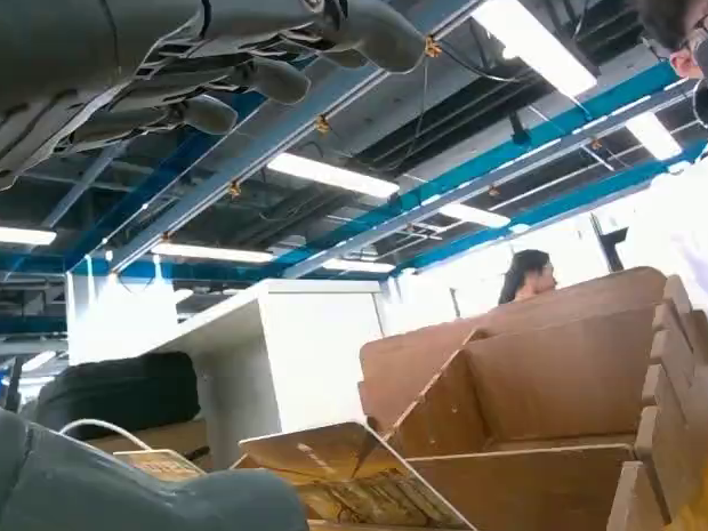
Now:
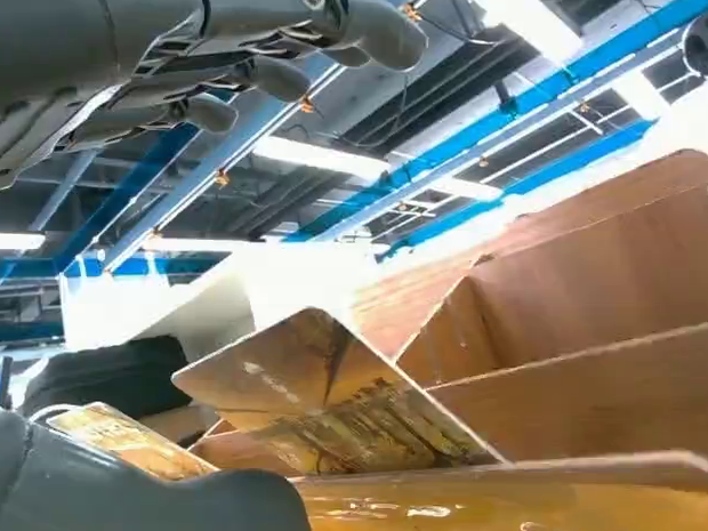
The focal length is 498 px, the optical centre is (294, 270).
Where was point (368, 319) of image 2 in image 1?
[376, 373]
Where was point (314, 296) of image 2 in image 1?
[322, 331]
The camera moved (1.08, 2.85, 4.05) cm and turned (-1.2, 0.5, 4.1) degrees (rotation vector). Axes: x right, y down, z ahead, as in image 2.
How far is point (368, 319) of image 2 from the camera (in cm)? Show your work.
Match in image 1: (376, 373)
Lens distortion: small
Without the rotation = (376, 373) rotated by (1.2, -0.5, -4.1) degrees = (378, 356)
Parallax in y = 356 - 319 = 37 px
Pixels from centre = 356 - 270 = 86 px
Depth = (focal length * move down - pixels from centre * move ahead) / parallax = (498 * 2.85 - 86 * 4.05) / 37 = (1419.3 - 348.3) / 37 = 1071 / 37 = 28.9 cm
